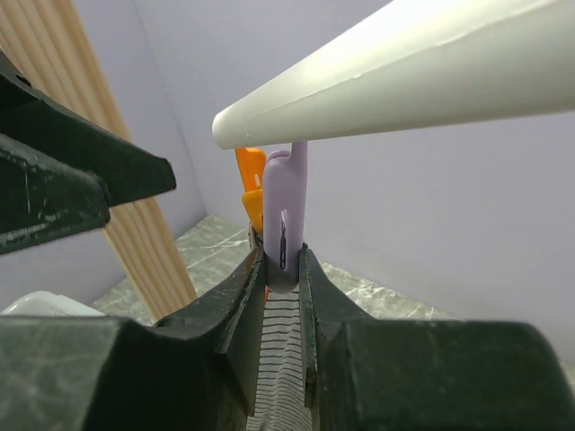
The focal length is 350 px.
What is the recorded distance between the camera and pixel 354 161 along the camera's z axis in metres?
0.509

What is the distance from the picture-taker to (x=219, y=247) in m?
0.747

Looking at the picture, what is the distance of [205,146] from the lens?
0.725 m

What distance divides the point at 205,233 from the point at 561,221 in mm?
640

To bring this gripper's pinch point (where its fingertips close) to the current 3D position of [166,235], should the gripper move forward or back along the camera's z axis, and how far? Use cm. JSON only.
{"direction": "forward", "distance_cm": 16.3}

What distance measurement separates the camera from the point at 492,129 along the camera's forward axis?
0.372m

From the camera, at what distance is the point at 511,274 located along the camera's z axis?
451mm

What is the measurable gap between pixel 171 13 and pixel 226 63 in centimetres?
13.1

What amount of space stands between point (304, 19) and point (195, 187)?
1.615ft

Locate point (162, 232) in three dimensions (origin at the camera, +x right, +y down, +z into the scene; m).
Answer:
(-0.115, 0.016, 0.308)

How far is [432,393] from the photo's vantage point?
0.029 meters

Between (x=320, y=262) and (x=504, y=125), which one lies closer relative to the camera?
(x=504, y=125)

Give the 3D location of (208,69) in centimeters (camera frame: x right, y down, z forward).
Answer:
(-14.4, -24.3, 59.2)

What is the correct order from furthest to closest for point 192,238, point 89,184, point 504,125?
point 192,238 → point 504,125 → point 89,184

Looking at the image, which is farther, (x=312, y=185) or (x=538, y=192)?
(x=312, y=185)

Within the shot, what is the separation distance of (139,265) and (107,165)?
173 mm

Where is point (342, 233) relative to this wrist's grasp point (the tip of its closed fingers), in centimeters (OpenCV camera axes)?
(8.9, 1.6, 45.8)

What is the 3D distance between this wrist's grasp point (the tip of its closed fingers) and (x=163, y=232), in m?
0.194

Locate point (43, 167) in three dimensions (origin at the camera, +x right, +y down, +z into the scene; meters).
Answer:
(-0.064, -0.012, 0.089)

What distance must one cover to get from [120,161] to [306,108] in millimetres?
103

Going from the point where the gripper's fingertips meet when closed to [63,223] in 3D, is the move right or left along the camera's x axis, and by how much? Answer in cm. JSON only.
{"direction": "left", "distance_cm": 5.5}

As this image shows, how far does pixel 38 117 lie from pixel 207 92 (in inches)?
20.29

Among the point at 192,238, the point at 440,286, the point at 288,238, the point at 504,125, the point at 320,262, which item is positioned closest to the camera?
the point at 288,238

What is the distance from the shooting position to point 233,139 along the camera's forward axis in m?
0.145

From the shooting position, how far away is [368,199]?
0.531 metres

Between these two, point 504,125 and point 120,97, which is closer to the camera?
point 504,125

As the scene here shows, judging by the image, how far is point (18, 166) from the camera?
88 mm
